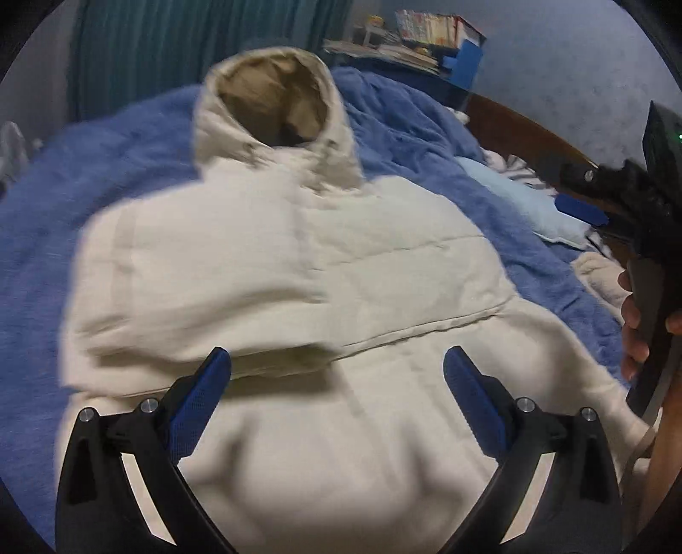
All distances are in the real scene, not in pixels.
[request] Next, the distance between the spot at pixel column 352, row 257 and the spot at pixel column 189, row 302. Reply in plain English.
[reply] That's roughly 6.8 inches.
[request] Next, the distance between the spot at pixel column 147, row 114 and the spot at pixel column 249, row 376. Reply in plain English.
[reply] That's roughly 29.4 inches.
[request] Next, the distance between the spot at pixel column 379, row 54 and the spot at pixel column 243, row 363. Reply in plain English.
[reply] That's roughly 54.9 inches.
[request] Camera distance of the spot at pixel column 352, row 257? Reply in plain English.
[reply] I'd say 10.5 inches.
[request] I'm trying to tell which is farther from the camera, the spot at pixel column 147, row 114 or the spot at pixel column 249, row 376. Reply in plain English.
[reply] I think the spot at pixel column 147, row 114.
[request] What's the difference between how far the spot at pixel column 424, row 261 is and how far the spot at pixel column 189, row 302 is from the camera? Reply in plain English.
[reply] Roughly 6.6 inches.
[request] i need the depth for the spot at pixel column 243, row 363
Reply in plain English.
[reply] Estimated at 5.7 inches.
